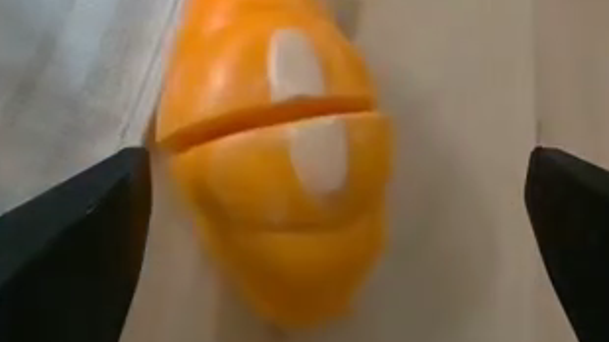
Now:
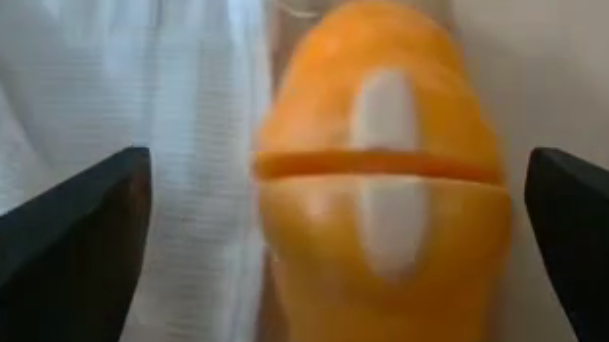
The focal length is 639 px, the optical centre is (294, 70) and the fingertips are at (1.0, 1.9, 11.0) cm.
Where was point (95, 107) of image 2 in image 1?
out of view
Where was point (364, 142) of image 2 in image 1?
[281, 95]
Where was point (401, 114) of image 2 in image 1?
[309, 68]
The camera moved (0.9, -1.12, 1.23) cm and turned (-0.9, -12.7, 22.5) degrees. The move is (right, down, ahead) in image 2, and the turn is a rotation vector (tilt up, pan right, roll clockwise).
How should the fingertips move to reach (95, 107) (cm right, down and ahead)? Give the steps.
Same point in image 1: out of view, so can't triangulate
Estimated depth ≈ 12.8 cm
Right of the camera = (x - centre x) · depth / focal length = (95 - 294) · 12.8 / 639 = -4.0 cm
Down from the camera = (y - centre y) · depth / focal length = (107 - 70) · 12.8 / 639 = 0.7 cm
From the fingertips = (right, down, depth) - fingertips = (-4.0, 0.7, 12.8) - (1.0, 1.9, 11.0) = (-5.0, -1.2, 1.8) cm
Would closing now pinch that exact spot? no
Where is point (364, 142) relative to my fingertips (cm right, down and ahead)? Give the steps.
Same point in image 1: (281, 95)
Lens distortion: small
Without the rotation = (281, 95) rotated by (0.9, 12.7, -22.5) degrees = (430, 61)
Disparity in y = 61 - 142 = -81 px
Pixels from centre = 61 - 70 = -9 px
Depth = (focal length · move down - pixels from centre · move ahead) / disparity = (639 · (-1.12) - (-9) · 1.23) / (-81) = (-715.68 - (-11.07)) / (-81) = -704.61 / (-81) = 8.7 cm
Right of the camera = (x - centre x) · depth / focal length = (364 - 294) · 8.7 / 639 = 1.0 cm
Down from the camera = (y - centre y) · depth / focal length = (142 - 70) · 8.7 / 639 = 1.0 cm
From the fingertips = (right, down, depth) - fingertips = (1.0, 1.0, 8.7) - (1.0, 1.9, 11.0) = (0.0, -0.9, -2.3) cm
Would closing now pinch that exact spot? maybe
